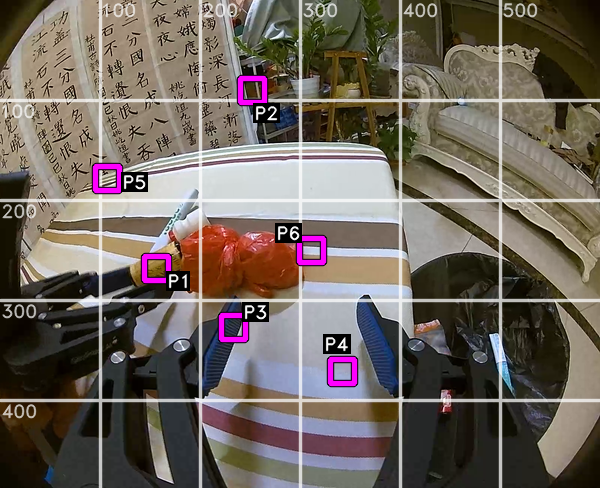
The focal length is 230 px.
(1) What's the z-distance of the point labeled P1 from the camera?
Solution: about 16.4 cm
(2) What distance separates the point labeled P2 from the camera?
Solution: about 107.7 cm
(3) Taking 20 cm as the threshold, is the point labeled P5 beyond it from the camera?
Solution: yes
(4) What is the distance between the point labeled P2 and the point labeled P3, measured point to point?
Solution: about 134.2 cm
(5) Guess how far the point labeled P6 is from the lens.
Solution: about 18.0 cm
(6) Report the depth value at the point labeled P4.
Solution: about 11.5 cm
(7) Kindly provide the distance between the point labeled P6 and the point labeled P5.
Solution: about 58.3 cm
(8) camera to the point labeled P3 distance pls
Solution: about 10.4 cm
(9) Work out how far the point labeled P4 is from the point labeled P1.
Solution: about 16.0 cm
